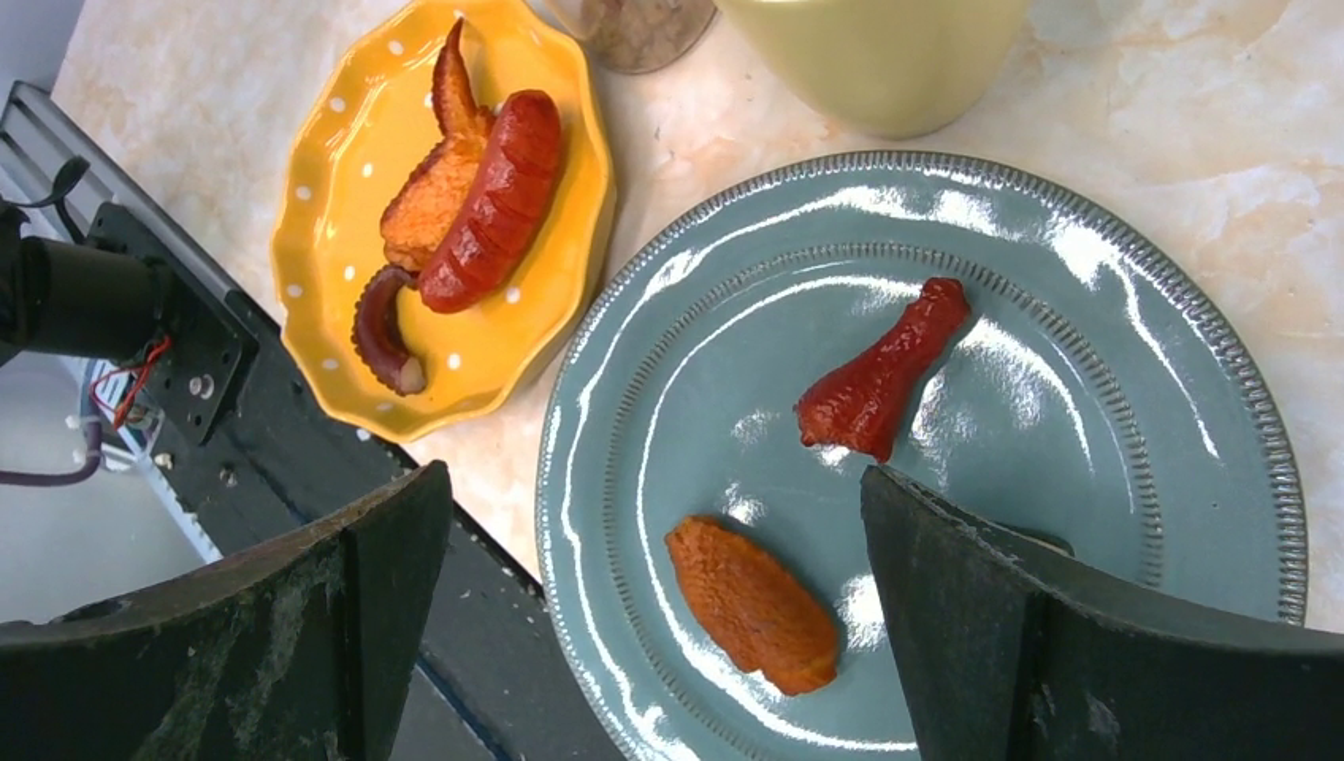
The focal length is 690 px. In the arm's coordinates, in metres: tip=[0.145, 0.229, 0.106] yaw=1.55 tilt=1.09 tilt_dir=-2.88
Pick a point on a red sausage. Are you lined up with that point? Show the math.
Red sausage: pixel (487, 241)
Spot straight below the gripper: (782, 482)
Gap right in the picture ~ -0.106 m
Gap up in the picture ~ 0.092 m
Picture right, in the arm's axes = (cos(yaw), sin(yaw)) = (cos(1.55), sin(1.55)) = (0.021, 1.000)
Picture up, in the arm's axes = (-sin(yaw), cos(yaw)) = (-1.000, 0.021)
Move = gap right * picture right + gap up * picture up = -0.106 * (0.021, 1.000) + 0.092 * (-1.000, 0.021) = (-0.094, -0.104) m
New position = tip + move = (0.145, 0.229) + (-0.094, -0.104) = (0.051, 0.125) m
Length of the move = sqrt((-0.094)**2 + (-0.104)**2) = 0.140 m
Lined up (within 0.02 m)? 0.140 >= 0.02, so no
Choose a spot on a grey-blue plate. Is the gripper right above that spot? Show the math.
Grey-blue plate: pixel (1094, 428)
Spot straight below the gripper: (782, 482)
Gap right in the picture ~ 0.091 m
Gap up in the picture ~ 0.015 m
Picture right, in the arm's axes = (cos(yaw), sin(yaw)) = (cos(1.55), sin(1.55)) = (0.021, 1.000)
Picture up, in the arm's axes = (-sin(yaw), cos(yaw)) = (-1.000, 0.021)
Move = gap right * picture right + gap up * picture up = 0.091 * (0.021, 1.000) + 0.015 * (-1.000, 0.021) = (-0.013, 0.091) m
New position = tip + move = (0.145, 0.229) + (-0.013, 0.091) = (0.132, 0.320) m
Length of the move = sqrt((-0.013)**2 + 0.091**2) = 0.092 m
Lined up (within 0.02 m)? 0.092 >= 0.02, so no
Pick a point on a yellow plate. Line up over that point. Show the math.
Yellow plate: pixel (482, 347)
Spot straight below the gripper: (782, 482)
Gap right in the picture ~ -0.128 m
Gap up in the picture ~ 0.056 m
Picture right, in the arm's axes = (cos(yaw), sin(yaw)) = (cos(1.55), sin(1.55)) = (0.021, 1.000)
Picture up, in the arm's axes = (-sin(yaw), cos(yaw)) = (-1.000, 0.021)
Move = gap right * picture right + gap up * picture up = -0.128 * (0.021, 1.000) + 0.056 * (-1.000, 0.021) = (-0.059, -0.127) m
New position = tip + move = (0.145, 0.229) + (-0.059, -0.127) = (0.086, 0.102) m
Length of the move = sqrt((-0.059)**2 + (-0.127)**2) = 0.140 m
Lined up already (within 0.02 m)? 0.140 >= 0.02, so no
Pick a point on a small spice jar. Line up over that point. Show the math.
Small spice jar: pixel (636, 32)
Spot straight below the gripper: (782, 482)
Gap right in the picture ~ -0.050 m
Gap up in the picture ~ 0.171 m
Picture right, in the arm's axes = (cos(yaw), sin(yaw)) = (cos(1.55), sin(1.55)) = (0.021, 1.000)
Picture up, in the arm's axes = (-sin(yaw), cos(yaw)) = (-1.000, 0.021)
Move = gap right * picture right + gap up * picture up = -0.050 * (0.021, 1.000) + 0.171 * (-1.000, 0.021) = (-0.172, -0.046) m
New position = tip + move = (0.145, 0.229) + (-0.172, -0.046) = (-0.027, 0.183) m
Length of the move = sqrt((-0.172)**2 + (-0.046)**2) = 0.178 m
Lined up already (within 0.02 m)? 0.178 >= 0.02, so no
